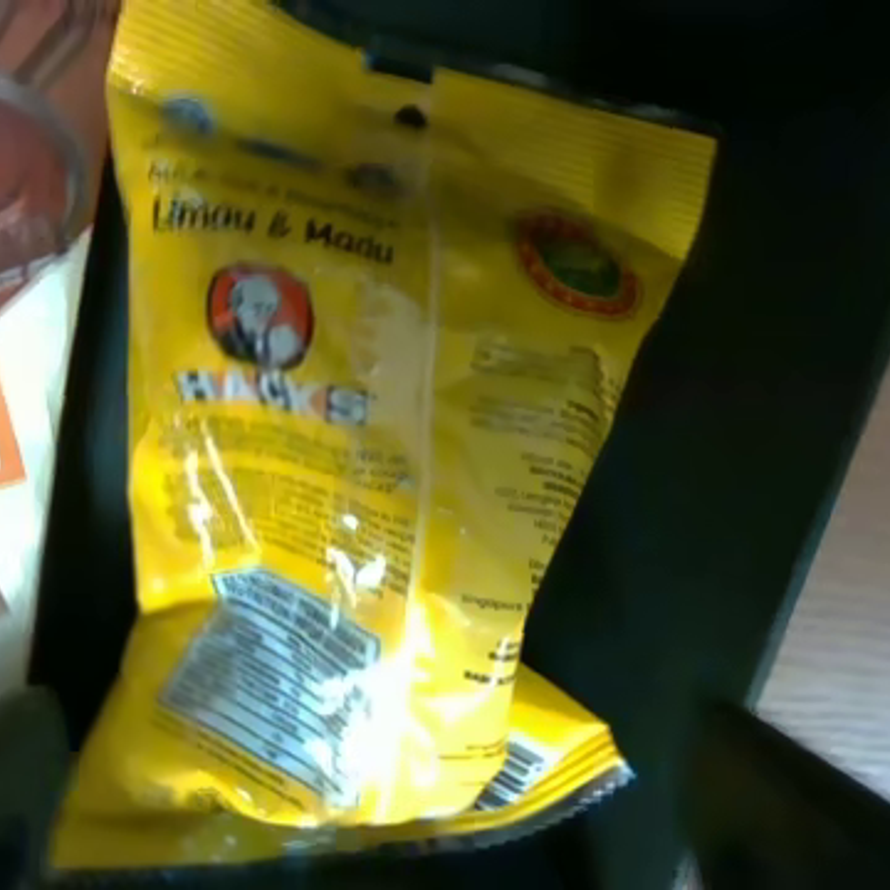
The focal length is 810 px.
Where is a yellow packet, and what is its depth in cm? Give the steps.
Pixel: (414, 238)
Opposite edges: (205, 808), (420, 86)
Size in pixels = sqrt((420 - 205)**2 + (808 - 86)**2) = 753 px
Physical size ~ 12.5 cm
Distance from the camera = focal length * physical size / size in pixels = 810 * 12.5 / 753 = 13.4 cm
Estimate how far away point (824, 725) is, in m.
0.237
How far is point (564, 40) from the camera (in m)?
0.164
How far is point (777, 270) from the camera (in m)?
0.134
